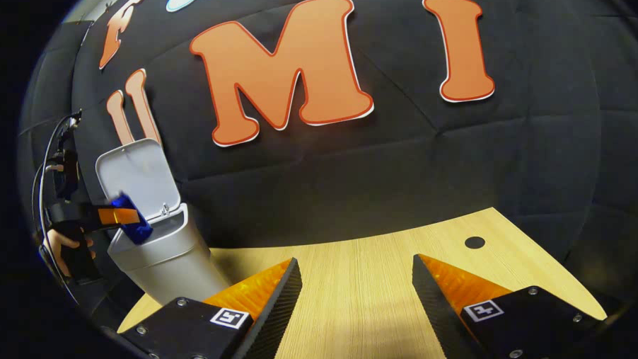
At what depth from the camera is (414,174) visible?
575 millimetres

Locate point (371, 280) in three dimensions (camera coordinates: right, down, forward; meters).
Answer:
(0.123, 0.278, 0.510)

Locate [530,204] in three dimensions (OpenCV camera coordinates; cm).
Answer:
(78.2, 10.9, 59.4)

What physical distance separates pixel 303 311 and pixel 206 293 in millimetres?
222

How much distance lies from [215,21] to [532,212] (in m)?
1.241

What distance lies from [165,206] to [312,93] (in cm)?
50.0

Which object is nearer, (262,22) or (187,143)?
(262,22)

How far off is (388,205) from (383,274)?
21.6cm

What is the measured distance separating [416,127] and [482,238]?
0.401 meters

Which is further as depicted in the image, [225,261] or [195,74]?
[225,261]

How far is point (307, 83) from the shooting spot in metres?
0.472

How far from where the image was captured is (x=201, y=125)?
21.03 inches

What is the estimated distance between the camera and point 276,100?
49.4 cm

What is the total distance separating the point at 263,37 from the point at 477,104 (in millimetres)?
551

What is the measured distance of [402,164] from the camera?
562mm

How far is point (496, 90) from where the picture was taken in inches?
17.39

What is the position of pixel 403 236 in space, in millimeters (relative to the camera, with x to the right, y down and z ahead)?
(251, 194, 649)

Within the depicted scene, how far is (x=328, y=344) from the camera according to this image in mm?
346

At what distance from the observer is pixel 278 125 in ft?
1.720

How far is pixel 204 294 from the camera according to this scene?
1.313 ft

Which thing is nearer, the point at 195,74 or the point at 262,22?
the point at 262,22
